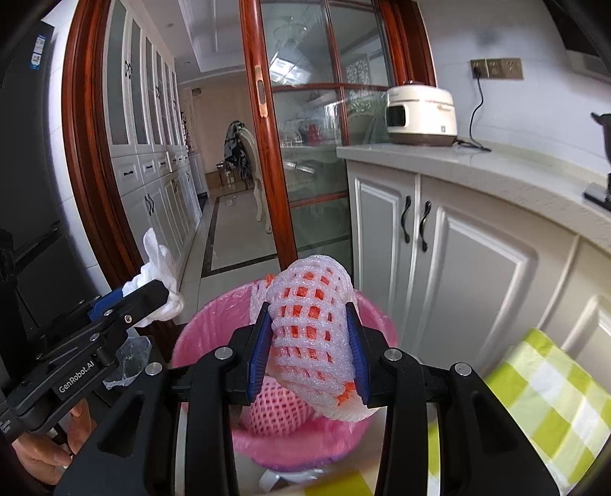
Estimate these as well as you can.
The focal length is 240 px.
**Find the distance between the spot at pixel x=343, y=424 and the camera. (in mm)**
Looking through the camera, the spot at pixel x=343, y=424 is about 135 mm away.

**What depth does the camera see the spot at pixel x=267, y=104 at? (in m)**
The camera sees the spot at pixel x=267, y=104 at a depth of 0.738 m.

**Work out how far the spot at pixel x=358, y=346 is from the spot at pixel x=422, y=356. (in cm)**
The spot at pixel x=422, y=356 lies at a distance from the spot at pixel x=358, y=346 of about 69.4 cm.

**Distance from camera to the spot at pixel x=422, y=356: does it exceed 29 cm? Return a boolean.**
true

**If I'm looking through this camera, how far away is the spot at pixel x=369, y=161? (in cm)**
The spot at pixel x=369, y=161 sits 62.0 cm from the camera.

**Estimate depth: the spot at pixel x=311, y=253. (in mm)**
From where the picture was taken, the spot at pixel x=311, y=253 is about 1115 mm away.

